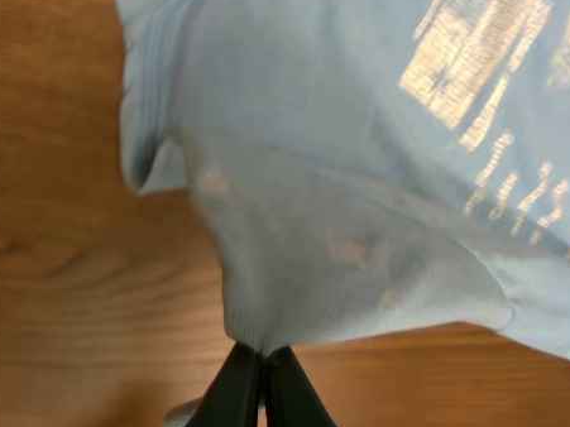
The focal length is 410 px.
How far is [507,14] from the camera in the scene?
25.1 cm

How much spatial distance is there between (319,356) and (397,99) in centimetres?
18.2

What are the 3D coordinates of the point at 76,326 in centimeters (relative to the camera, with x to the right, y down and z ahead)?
(-13.2, 7.2, 25.3)

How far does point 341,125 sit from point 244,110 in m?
0.059

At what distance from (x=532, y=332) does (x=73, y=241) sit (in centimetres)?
32.4

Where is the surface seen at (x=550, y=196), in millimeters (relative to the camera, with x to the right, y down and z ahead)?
(185, -12, 293)

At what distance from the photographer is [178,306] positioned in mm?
263

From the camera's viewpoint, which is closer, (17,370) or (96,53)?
(96,53)

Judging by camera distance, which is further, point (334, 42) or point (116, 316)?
point (116, 316)

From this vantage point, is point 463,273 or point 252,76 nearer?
point 252,76

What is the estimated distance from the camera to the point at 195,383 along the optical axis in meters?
0.280

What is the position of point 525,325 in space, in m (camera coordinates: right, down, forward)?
(0.173, 0.081, 0.303)

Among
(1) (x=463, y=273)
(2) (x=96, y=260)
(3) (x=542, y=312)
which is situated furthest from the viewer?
(3) (x=542, y=312)

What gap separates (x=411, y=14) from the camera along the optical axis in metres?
0.241

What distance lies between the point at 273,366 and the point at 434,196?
220 mm

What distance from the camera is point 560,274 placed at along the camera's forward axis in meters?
0.301

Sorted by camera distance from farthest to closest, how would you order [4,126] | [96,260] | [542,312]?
[542,312]
[96,260]
[4,126]

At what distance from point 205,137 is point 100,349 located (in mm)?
154

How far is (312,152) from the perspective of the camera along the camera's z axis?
24.7 cm

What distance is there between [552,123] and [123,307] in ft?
1.009

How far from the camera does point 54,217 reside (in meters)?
0.233

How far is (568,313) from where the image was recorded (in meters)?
0.307

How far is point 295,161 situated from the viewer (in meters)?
0.244
